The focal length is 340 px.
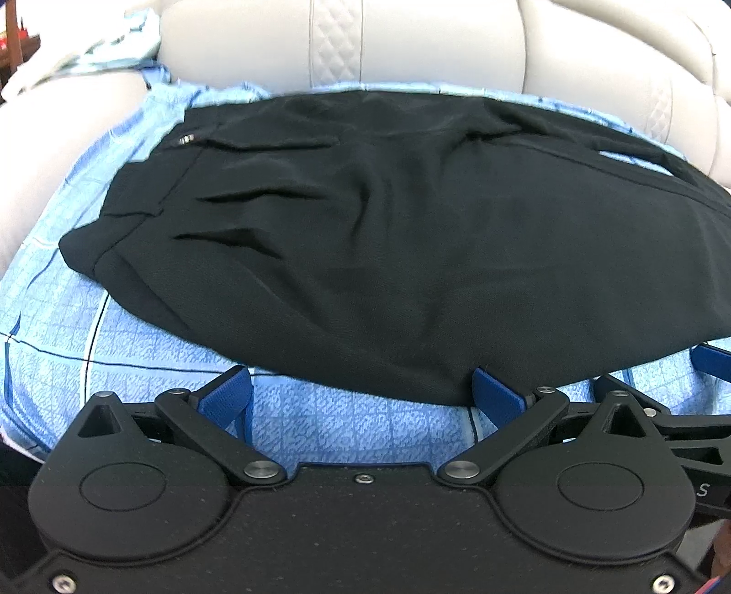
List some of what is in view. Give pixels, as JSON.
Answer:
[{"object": "blue patterned sheet", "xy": [347, 430]}, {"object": "waistband", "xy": [132, 205]}, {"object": "black pants", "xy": [410, 256]}]

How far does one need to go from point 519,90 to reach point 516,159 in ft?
1.151

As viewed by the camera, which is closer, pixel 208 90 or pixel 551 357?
pixel 551 357

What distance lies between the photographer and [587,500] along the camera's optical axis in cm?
4.2

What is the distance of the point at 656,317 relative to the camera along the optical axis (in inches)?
5.56

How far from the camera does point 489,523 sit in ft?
0.142

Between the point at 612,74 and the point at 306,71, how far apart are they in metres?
0.519

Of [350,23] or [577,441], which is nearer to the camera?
[577,441]

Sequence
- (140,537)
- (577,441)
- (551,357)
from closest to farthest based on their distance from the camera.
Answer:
(140,537) → (577,441) → (551,357)

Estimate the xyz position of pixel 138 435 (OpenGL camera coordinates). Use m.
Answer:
(-0.052, -0.034, -0.060)

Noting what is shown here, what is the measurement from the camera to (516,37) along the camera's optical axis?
1.285 ft

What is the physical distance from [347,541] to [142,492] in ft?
0.125

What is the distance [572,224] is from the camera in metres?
0.185

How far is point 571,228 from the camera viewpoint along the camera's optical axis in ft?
0.596

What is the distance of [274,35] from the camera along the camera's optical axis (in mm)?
404

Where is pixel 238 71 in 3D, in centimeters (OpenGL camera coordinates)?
(-20.1, 34.5, -43.7)

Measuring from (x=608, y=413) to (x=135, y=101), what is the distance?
62.2cm

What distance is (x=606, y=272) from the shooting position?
0.529 ft
